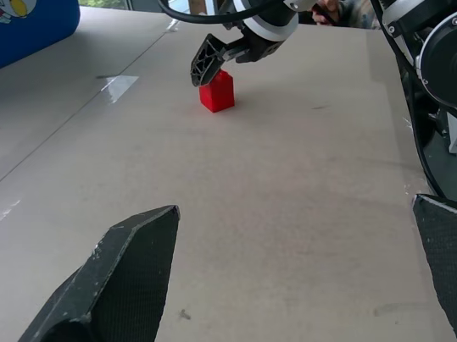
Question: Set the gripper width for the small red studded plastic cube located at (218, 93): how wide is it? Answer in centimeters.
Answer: Around 4 cm, I'd say.

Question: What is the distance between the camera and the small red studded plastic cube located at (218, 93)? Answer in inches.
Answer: It's roughly 15 in from the lens.

